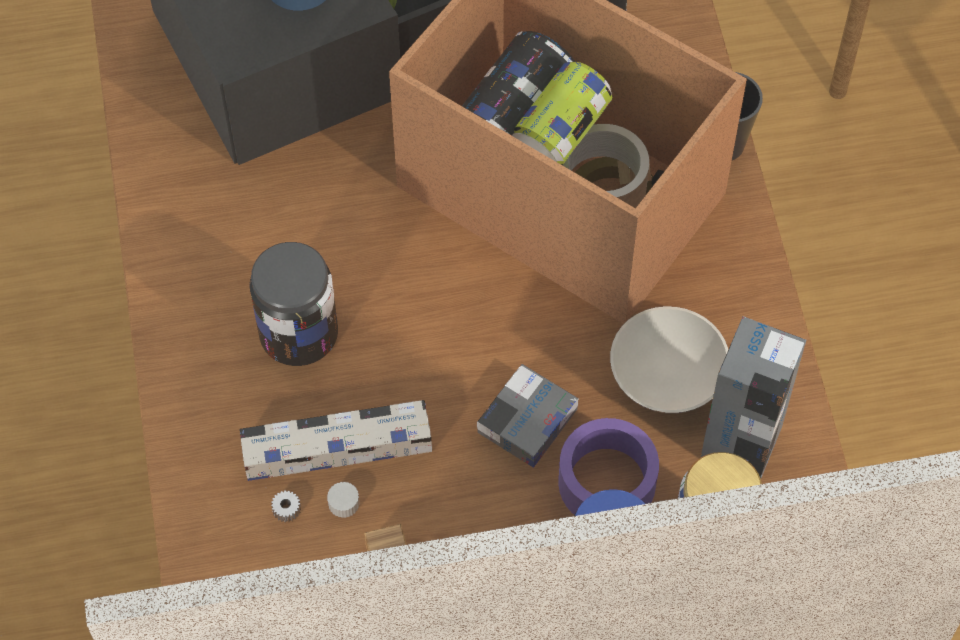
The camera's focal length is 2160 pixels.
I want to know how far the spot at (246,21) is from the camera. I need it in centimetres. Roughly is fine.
229cm.
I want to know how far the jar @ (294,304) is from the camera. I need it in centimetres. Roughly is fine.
216cm.
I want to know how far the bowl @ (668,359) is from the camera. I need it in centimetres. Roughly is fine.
227cm.
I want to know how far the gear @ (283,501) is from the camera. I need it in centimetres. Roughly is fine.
219cm.
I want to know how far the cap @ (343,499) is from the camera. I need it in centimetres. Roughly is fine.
218cm.
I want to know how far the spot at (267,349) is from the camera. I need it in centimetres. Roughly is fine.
226cm.
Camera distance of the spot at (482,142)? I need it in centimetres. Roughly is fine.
218cm.
